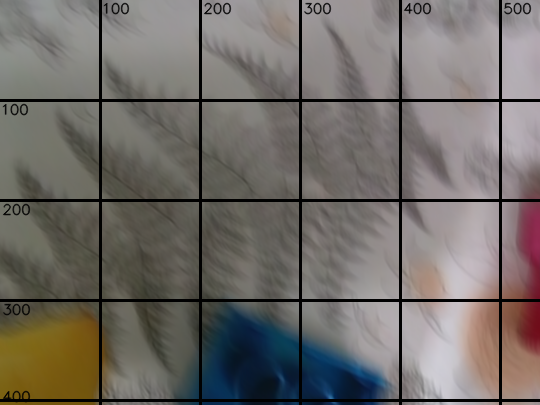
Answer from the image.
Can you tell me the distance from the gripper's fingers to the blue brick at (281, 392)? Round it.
Approximately 5 cm.
